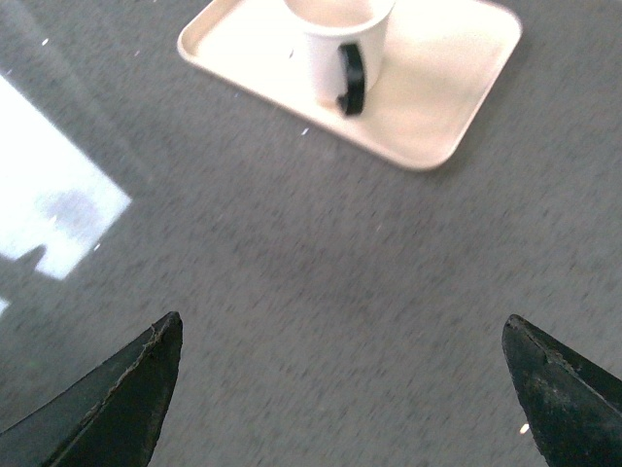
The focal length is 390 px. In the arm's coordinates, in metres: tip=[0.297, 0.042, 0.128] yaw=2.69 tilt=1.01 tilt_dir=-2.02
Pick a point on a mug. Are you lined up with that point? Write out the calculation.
Mug: pixel (340, 48)
Going straight down, the gripper lands at: (321, 399)
Gap right in the image: about 0.011 m
Gap up in the image: about 0.242 m
Image right, in the arm's axes = (cos(yaw), sin(yaw)) = (cos(2.69), sin(2.69)) = (-0.900, 0.436)
Image up, in the arm's axes = (-sin(yaw), cos(yaw)) = (-0.436, -0.900)
Move = gap right * image right + gap up * image up = 0.011 * (-0.900, 0.436) + 0.242 * (-0.436, -0.900) = (-0.115, -0.213) m
Goal = tip + move = (0.297, 0.042) + (-0.115, -0.213) = (0.182, -0.171) m
Distance to move = sqrt((-0.115)^2 + (-0.213)^2) = 0.242 m
Lined up (within 0.02 m)? 0.242 >= 0.02, so no
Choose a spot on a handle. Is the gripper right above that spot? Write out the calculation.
Handle: pixel (353, 101)
Going straight down, the gripper lands at: (321, 399)
Gap right in the image: about 0.025 m
Gap up in the image: about 0.223 m
Image right, in the arm's axes = (cos(yaw), sin(yaw)) = (cos(2.69), sin(2.69)) = (-0.900, 0.436)
Image up, in the arm's axes = (-sin(yaw), cos(yaw)) = (-0.436, -0.900)
Move = gap right * image right + gap up * image up = 0.025 * (-0.900, 0.436) + 0.223 * (-0.436, -0.900) = (-0.120, -0.190) m
Goal = tip + move = (0.297, 0.042) + (-0.120, -0.190) = (0.177, -0.148) m
Distance to move = sqrt((-0.120)^2 + (-0.190)^2) = 0.225 m
Lined up (within 0.02 m)? 0.225 >= 0.02, so no
